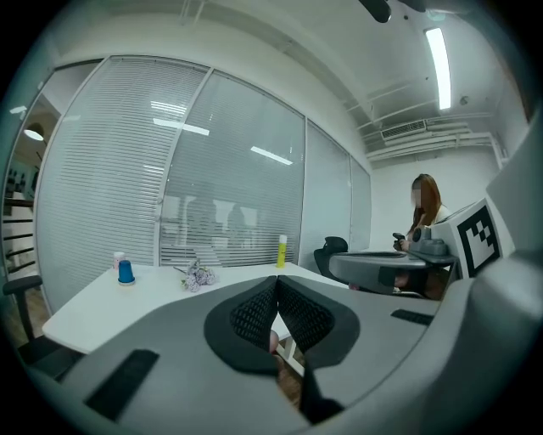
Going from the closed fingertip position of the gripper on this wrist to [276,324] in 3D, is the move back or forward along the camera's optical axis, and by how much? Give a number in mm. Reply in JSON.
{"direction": "forward", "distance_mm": 223}

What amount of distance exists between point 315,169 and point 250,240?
100.3 cm

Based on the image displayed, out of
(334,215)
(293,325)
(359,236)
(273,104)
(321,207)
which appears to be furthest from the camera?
(359,236)

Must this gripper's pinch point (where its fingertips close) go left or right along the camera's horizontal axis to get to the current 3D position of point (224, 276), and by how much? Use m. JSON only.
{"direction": "left", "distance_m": 0.268}

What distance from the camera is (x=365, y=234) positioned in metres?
2.205

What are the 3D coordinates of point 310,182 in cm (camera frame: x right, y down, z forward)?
(38.2, -33.8, 125.6)

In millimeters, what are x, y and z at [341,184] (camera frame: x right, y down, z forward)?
(962, -427, 1642)

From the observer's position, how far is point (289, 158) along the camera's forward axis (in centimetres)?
110.3

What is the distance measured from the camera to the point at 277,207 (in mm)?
1023

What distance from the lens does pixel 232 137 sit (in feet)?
2.666

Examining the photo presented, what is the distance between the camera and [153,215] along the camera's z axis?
1.850 feet

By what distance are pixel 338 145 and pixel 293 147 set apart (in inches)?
40.31

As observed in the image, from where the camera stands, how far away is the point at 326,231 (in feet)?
4.609

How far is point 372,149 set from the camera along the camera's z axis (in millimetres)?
2513

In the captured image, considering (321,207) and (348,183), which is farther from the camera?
(348,183)

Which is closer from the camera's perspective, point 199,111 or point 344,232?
point 199,111

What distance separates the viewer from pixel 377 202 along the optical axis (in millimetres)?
2400

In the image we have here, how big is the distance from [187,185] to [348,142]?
2.466 metres

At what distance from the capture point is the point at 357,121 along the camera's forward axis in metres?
2.263

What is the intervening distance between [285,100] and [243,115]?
1.948 feet

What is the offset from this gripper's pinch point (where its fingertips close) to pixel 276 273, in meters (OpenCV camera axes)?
(0.014, 0.310, 0.642)

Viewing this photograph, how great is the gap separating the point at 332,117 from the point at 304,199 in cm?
162.0

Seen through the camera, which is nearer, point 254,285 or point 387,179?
point 254,285

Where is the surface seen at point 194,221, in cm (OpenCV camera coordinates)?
(-46.5, 3.6, 69.9)

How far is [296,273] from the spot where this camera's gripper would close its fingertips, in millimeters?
747

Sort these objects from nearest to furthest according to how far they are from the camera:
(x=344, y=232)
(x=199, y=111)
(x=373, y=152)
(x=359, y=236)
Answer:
(x=199, y=111) → (x=344, y=232) → (x=359, y=236) → (x=373, y=152)

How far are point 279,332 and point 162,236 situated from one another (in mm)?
745
